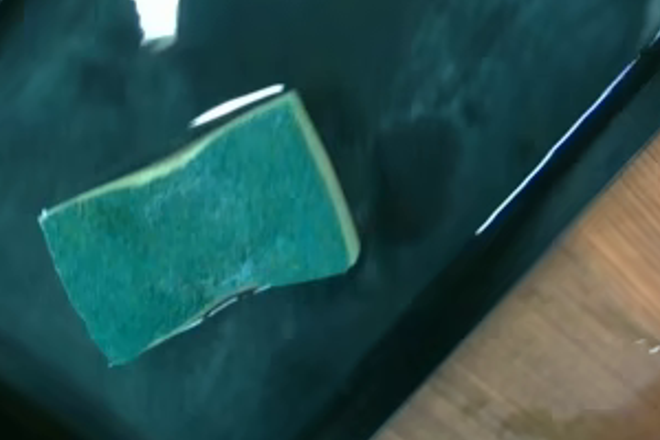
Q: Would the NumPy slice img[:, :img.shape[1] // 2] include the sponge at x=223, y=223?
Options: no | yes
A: yes
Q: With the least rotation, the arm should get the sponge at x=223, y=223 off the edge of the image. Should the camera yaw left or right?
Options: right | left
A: right
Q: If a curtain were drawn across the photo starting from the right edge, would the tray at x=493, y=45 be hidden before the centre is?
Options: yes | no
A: yes
